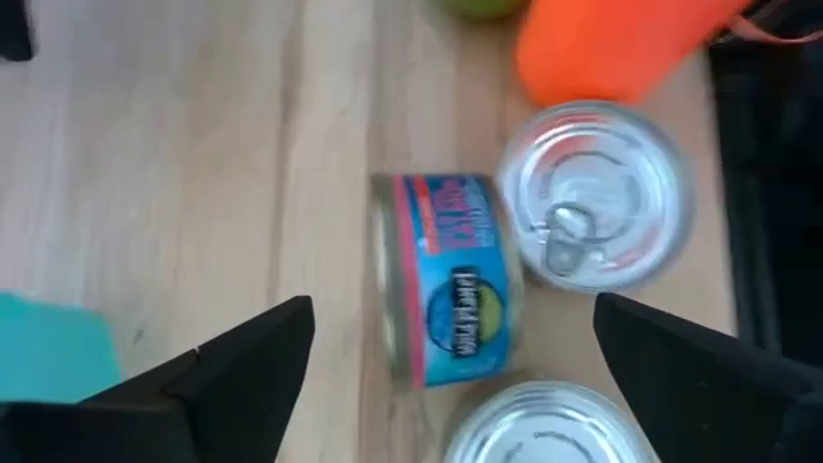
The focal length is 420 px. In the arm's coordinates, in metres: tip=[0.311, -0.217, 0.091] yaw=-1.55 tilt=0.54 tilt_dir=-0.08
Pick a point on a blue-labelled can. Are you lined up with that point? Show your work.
Blue-labelled can: pixel (450, 296)
Going straight down, the gripper lands at: (439, 310)
Offset right in the image ~ 0.004 m
Offset up in the image ~ 0.005 m
Image right, in the arm's axes = (cos(yaw), sin(yaw)) = (cos(-1.55), sin(-1.55)) = (0.021, -1.000)
Image up, in the arm's axes = (-sin(yaw), cos(yaw)) = (1.000, 0.021)
Move = offset right * image right + offset up * image up = 0.004 * (0.021, -1.000) + 0.005 * (1.000, 0.021) = (0.005, -0.004) m
Target = tip + move = (0.311, -0.217) + (0.005, -0.004) = (0.316, -0.221) m
Length of the move = sqrt(0.005**2 + (-0.004)**2) = 0.006 m
Lined up (within 0.02 m)? 0.006 < 0.02, so yes
